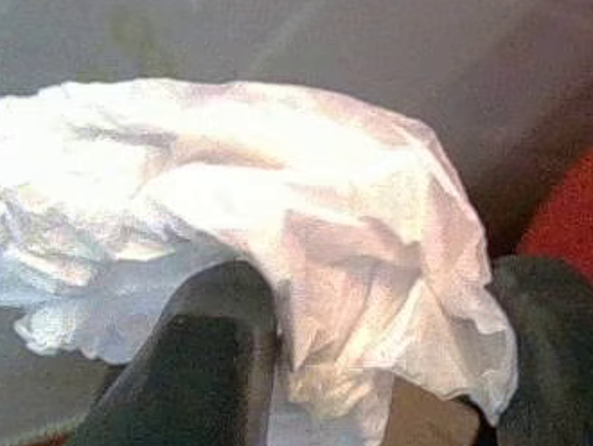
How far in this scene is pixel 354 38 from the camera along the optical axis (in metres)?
0.318

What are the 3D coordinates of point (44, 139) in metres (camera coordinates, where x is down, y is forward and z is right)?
(-0.012, 0.109, -0.036)

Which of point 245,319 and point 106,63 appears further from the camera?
point 106,63

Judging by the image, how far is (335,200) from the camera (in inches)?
3.59

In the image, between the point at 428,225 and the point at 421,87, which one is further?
the point at 421,87

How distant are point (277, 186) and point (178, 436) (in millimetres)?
40

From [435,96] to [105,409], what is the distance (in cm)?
34.3

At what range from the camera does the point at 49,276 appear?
110mm

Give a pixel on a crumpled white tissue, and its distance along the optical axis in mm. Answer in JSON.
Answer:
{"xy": [218, 216], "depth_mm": 91}

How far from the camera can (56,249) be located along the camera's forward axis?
10.9 cm

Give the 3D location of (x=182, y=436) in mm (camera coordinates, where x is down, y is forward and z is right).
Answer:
(18, 61, -9)

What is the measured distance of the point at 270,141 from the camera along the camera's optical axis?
0.098m

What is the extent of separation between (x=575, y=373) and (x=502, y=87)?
0.354 meters

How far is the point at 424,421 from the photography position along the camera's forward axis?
0.508m

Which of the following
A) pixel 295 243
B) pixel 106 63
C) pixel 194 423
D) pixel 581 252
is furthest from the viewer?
pixel 581 252

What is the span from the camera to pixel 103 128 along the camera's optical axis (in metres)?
0.107

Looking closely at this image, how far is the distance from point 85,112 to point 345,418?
58 mm

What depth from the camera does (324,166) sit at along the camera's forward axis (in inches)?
3.72
